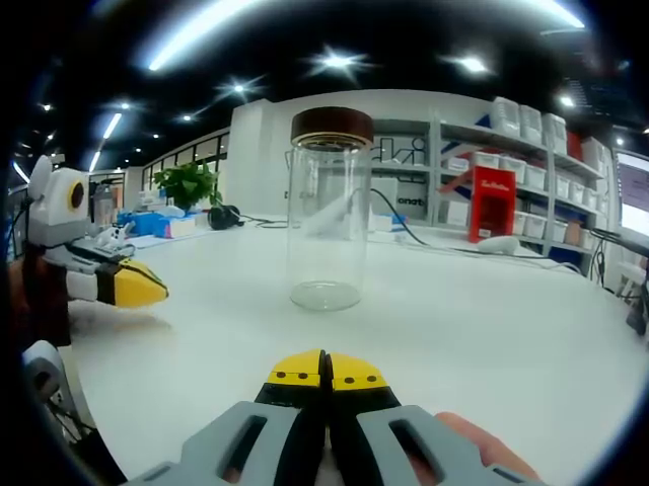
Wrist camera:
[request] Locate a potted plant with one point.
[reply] [188, 185]
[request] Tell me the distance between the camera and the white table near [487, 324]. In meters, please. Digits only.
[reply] 0.154
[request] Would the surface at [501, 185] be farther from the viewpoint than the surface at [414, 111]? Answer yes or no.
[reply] no
